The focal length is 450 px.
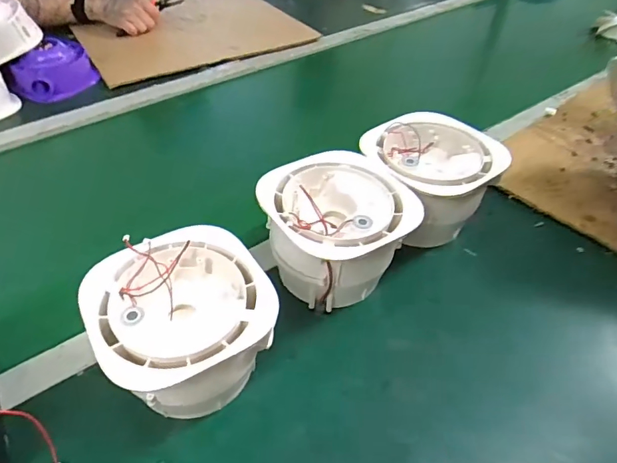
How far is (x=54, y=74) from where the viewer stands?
0.747 m

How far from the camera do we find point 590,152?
2.337 feet

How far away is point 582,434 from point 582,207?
0.333 metres

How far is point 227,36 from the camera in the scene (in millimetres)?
1039

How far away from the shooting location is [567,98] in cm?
87.4

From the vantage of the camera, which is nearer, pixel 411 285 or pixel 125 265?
pixel 125 265

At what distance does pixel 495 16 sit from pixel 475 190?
1230mm

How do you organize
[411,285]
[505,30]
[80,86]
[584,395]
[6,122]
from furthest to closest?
[505,30] > [80,86] > [6,122] > [411,285] > [584,395]

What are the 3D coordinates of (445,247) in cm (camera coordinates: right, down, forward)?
(15.9, 1.8, 54.1)

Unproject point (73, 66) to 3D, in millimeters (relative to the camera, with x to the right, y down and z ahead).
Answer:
(-413, -289, 769)

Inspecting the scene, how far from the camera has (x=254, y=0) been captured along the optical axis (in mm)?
1189

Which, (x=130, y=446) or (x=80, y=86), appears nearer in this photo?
(x=130, y=446)

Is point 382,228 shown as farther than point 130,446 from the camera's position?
Yes

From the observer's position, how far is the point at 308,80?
1668mm

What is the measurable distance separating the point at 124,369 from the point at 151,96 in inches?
23.98

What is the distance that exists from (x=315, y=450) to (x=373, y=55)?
1543 mm

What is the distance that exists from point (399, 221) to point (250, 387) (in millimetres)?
203

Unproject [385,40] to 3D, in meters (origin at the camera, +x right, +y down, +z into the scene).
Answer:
(0.269, -0.677, 1.631)

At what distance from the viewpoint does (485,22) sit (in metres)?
1.481

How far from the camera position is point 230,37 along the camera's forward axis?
103.8 cm

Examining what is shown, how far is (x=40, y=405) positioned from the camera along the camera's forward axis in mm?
376

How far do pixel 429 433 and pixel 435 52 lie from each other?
1478 mm

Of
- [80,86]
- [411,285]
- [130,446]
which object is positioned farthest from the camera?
[80,86]
